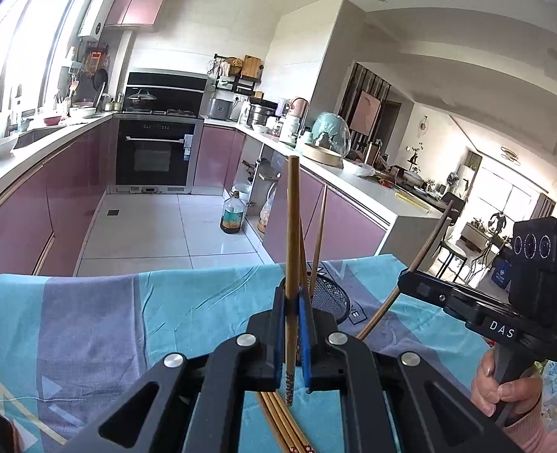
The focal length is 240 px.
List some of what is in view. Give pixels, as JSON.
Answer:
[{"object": "pink sleeve", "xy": [533, 438]}]

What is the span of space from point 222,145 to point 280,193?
44.88 inches

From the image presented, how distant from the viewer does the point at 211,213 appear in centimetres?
210.2

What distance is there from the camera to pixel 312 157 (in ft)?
3.870

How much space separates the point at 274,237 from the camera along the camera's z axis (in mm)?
1511

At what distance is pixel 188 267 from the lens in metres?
1.405

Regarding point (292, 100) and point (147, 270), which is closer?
point (147, 270)

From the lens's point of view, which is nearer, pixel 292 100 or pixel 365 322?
pixel 365 322

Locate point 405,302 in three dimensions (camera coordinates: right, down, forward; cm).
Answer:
(26.3, 15.7, 42.3)

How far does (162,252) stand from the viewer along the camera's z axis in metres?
1.460

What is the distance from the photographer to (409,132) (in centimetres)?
384.3

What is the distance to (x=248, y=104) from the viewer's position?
2.089m

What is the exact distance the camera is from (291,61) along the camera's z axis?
185.8 cm

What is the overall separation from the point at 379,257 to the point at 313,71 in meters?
1.662

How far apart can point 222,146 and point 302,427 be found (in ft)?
7.701

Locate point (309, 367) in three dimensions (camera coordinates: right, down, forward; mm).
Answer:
(9, 44, 65)

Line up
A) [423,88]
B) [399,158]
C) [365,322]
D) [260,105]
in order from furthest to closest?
[399,158]
[423,88]
[260,105]
[365,322]

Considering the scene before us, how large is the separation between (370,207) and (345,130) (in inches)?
41.98
